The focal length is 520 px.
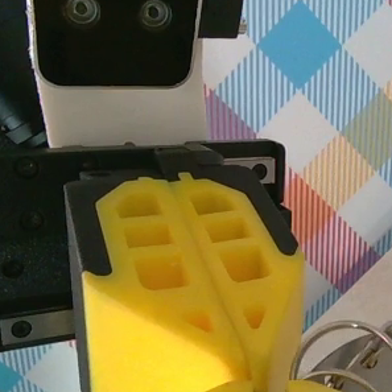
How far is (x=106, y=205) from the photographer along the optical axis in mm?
130

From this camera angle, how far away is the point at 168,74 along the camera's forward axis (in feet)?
0.516

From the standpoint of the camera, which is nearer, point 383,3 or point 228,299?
point 228,299

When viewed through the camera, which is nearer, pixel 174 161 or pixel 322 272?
pixel 174 161

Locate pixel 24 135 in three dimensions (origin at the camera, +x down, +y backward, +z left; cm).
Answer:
(-2.4, -22.0, 6.8)

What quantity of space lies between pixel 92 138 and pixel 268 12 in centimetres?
60.4

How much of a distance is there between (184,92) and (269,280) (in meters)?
0.076

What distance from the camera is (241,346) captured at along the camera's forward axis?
3.82 inches

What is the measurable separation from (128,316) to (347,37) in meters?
0.704

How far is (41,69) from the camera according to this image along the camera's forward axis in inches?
5.98

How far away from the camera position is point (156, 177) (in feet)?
0.499

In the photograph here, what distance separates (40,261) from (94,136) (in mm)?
42

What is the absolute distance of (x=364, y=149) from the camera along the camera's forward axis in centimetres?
75.9

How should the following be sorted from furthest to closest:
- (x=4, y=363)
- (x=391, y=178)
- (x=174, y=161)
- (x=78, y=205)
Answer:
(x=4, y=363)
(x=391, y=178)
(x=174, y=161)
(x=78, y=205)

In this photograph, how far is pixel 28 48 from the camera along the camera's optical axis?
0.214 metres

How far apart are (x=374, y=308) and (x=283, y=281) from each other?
1.983ft

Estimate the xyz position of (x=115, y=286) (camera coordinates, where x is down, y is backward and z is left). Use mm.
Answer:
(18, -107, 16)

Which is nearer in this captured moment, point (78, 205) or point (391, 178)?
point (78, 205)

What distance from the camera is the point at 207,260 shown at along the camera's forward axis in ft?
0.385

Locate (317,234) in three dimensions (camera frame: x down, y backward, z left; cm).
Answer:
(6.0, -79.0, -18.9)

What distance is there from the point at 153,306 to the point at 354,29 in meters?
0.705

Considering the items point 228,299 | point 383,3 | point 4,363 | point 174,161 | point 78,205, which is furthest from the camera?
point 4,363

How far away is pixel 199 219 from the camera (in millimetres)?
129
